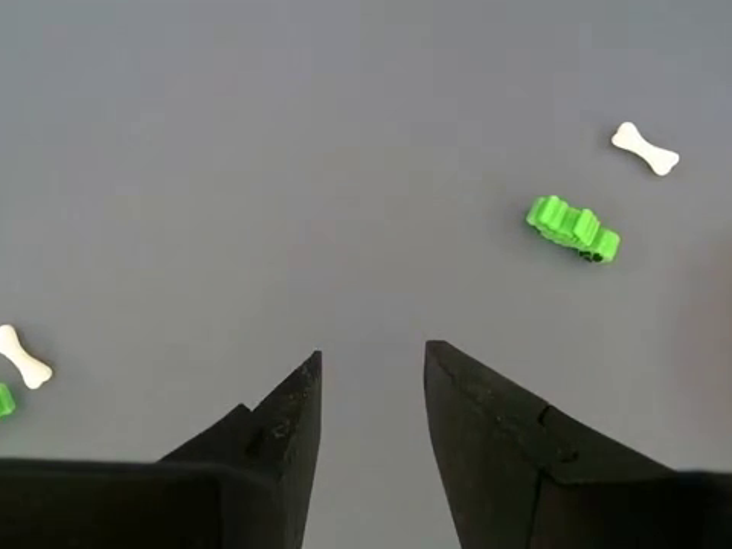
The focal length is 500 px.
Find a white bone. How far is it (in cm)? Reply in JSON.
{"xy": [645, 148], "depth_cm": 18.7}
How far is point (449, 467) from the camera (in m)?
0.088
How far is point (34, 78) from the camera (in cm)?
18.2
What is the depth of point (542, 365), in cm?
18.4
